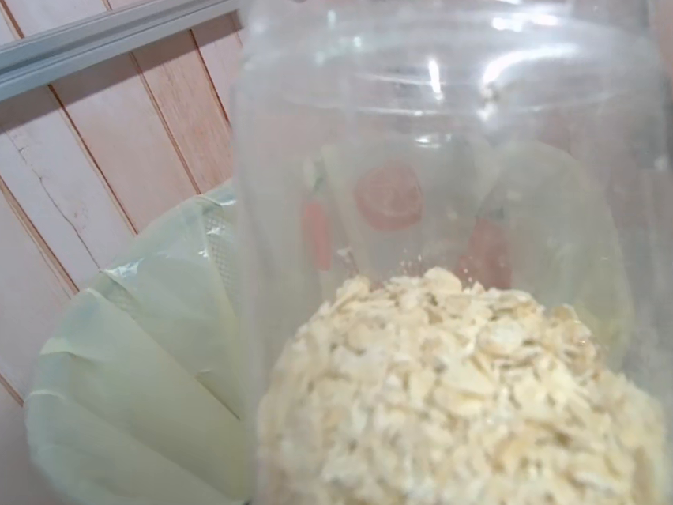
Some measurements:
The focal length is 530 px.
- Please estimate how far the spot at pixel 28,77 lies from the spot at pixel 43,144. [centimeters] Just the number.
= 6.7
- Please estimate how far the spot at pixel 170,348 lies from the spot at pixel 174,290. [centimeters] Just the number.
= 3.2
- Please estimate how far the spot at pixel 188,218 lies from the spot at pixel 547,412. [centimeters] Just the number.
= 32.8
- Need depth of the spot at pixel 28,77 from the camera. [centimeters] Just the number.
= 45.0
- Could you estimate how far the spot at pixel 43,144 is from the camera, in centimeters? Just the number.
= 50.4
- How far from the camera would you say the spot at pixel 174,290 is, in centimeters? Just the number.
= 34.4
